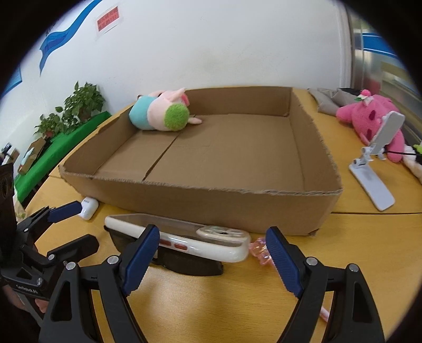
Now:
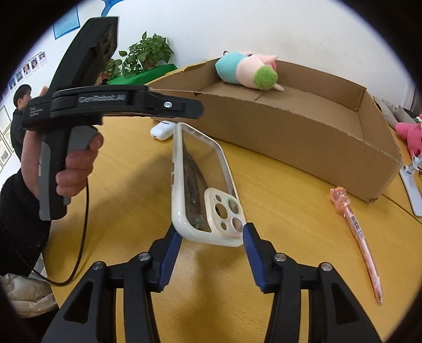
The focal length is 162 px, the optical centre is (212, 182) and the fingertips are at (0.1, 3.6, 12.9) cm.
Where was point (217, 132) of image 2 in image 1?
[131, 206]
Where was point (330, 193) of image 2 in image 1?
[250, 249]
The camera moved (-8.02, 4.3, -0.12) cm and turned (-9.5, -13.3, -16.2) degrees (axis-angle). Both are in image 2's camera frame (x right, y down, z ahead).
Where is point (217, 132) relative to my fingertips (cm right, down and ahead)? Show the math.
Match in image 1: (131, 206)
Lens distortion: too large to triangulate
Depth: about 23.0 cm
Right of the camera: about 0.8 cm
Down from the camera: about -7.3 cm
From the fingertips = (right, down, depth) - fingertips = (0.8, -7.3, 23.0) - (0.1, 3.6, 12.9) = (0.7, -10.9, 10.1) cm
If I closed now, would that point be between the fingertips? no
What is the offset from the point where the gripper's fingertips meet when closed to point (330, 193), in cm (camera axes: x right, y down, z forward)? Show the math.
Match in image 1: (250, 249)
Lens distortion: too large to triangulate
Depth: about 15.0 cm
Right of the camera: about 13.7 cm
Down from the camera: about 1.3 cm
From the fingertips = (right, down, depth) - fingertips = (13.7, 1.3, 15.0) - (0.1, 3.6, 12.9) = (13.6, -2.3, 2.1) cm
If I closed now, would that point be between the fingertips? no
